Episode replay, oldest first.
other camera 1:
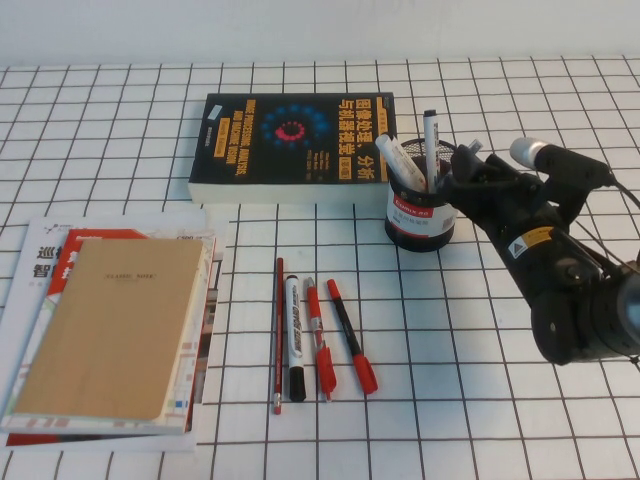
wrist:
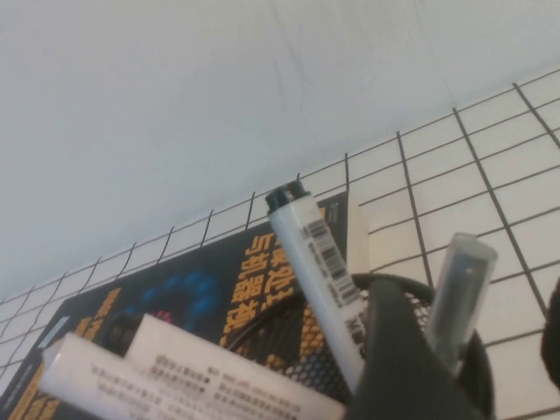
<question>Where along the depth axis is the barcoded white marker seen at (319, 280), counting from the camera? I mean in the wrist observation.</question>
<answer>~15.9 centimetres</answer>
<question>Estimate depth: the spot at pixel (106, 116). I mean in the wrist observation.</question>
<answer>~50.1 centimetres</answer>
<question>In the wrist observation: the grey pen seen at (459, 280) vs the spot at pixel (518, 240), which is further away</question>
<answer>the spot at pixel (518, 240)</answer>
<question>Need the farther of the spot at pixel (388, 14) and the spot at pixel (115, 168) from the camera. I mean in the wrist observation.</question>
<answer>the spot at pixel (115, 168)</answer>
